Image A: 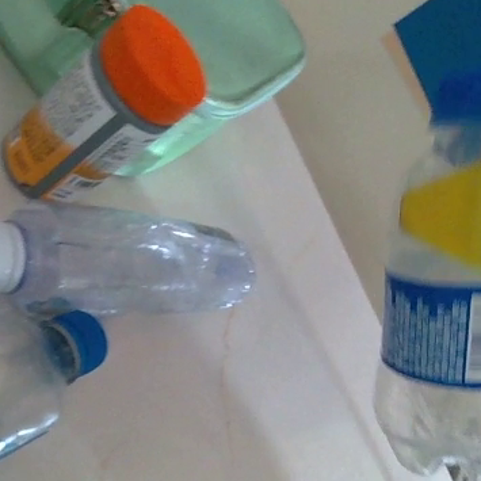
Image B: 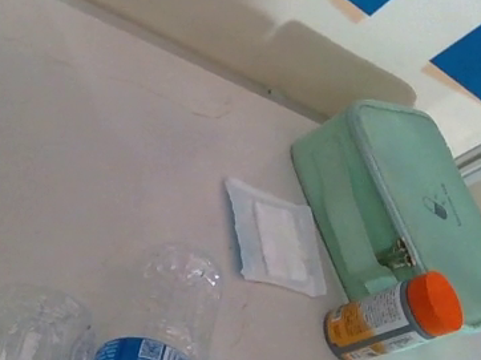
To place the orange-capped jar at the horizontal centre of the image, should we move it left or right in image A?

Right.

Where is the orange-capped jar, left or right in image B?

Right.

